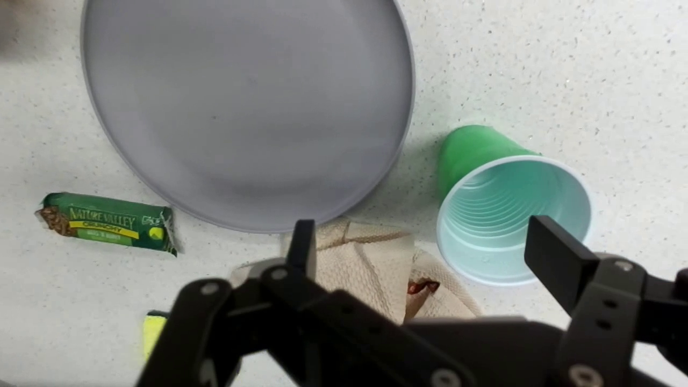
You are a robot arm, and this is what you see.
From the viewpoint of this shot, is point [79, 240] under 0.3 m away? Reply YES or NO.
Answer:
NO
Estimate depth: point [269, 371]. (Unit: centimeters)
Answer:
47.6 cm
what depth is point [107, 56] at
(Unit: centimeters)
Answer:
31.6 cm
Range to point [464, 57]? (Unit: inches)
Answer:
12.1 in
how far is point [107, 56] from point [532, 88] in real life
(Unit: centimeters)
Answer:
34.1 cm
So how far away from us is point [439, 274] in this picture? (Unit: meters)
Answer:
0.391 m
